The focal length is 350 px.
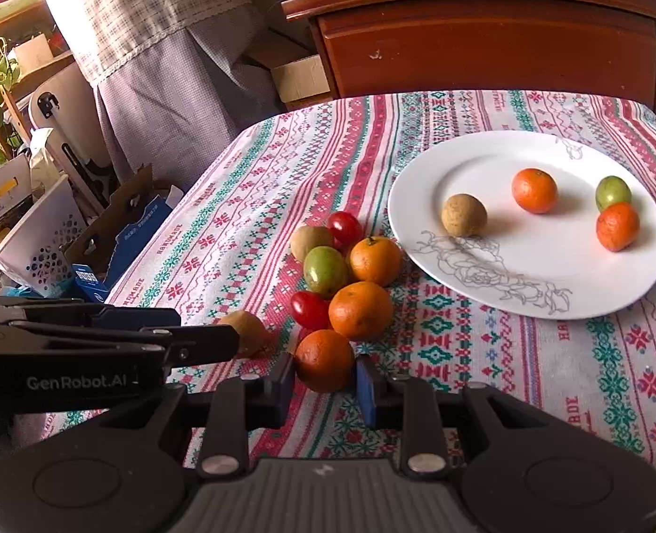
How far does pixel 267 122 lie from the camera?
44.0cm

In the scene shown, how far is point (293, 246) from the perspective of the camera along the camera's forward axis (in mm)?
232

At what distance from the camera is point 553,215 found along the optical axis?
202 mm

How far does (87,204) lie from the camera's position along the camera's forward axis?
2.206ft

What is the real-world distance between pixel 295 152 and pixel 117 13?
43.1 cm

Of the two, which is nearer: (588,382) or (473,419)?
(473,419)

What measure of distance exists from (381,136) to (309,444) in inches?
11.85

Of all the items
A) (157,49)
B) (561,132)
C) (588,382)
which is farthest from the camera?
(157,49)

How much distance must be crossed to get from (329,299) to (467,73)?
329 mm

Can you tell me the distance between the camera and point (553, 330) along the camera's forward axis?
0.489ft

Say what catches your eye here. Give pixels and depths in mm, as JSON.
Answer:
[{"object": "white plate", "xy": [422, 184], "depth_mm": 252}, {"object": "brown fruit", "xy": [248, 331], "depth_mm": 183}]

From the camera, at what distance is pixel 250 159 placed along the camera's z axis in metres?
0.393

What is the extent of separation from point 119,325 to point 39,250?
568 mm

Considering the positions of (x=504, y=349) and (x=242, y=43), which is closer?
(x=504, y=349)

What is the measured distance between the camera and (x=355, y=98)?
390 millimetres

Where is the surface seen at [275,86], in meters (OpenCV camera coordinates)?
(-0.093, -0.326, 0.569)

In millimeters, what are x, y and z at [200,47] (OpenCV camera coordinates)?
(-208, -365, 473)

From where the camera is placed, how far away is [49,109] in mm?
518
